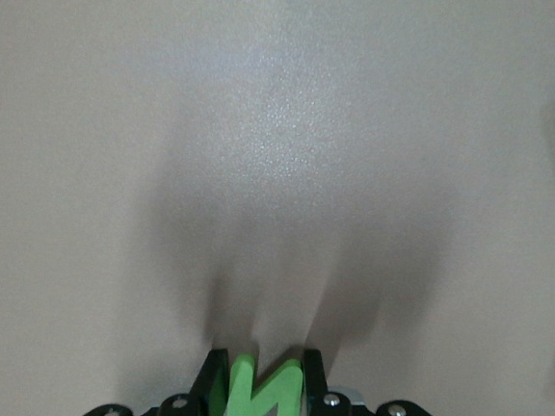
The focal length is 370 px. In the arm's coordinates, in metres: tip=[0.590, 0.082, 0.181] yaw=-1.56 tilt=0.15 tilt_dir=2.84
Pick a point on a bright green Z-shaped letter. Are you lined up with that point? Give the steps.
Bright green Z-shaped letter: at (266, 396)
Going straight down, the gripper lands at: (264, 368)
Offset right in the picture ≈ 0.002 m
Offset up in the picture ≈ -0.002 m
Picture right, in the arm's axes = (cos(yaw), sin(yaw)) = (cos(-1.56), sin(-1.56)) = (0.011, -1.000)
Picture up, in the arm's axes = (-sin(yaw), cos(yaw)) = (1.000, 0.011)
Move = offset right × picture right + offset up × picture up = 0.002 × (0.011, -1.000) + (-0.002) × (1.000, 0.011) = (-0.002, -0.002) m
New position = tip + move = (0.590, 0.082) + (-0.002, -0.002) = (0.588, 0.080) m
Distance to move = √((-0.002)² + (-0.002)²) = 0.003 m
Lined up (within 0.02 m)? 0.003 < 0.02, so yes
